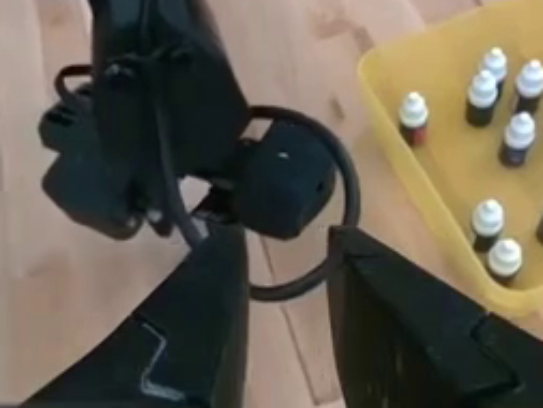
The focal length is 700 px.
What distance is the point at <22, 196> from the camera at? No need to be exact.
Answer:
52 centimetres.
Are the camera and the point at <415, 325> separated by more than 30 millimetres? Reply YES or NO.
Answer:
YES.
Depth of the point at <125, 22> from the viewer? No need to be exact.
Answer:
27 centimetres.
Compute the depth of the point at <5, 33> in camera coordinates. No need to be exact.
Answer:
61 centimetres.
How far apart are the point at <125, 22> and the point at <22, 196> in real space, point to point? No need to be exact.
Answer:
29 centimetres.
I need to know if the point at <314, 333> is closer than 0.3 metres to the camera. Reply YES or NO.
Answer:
NO.
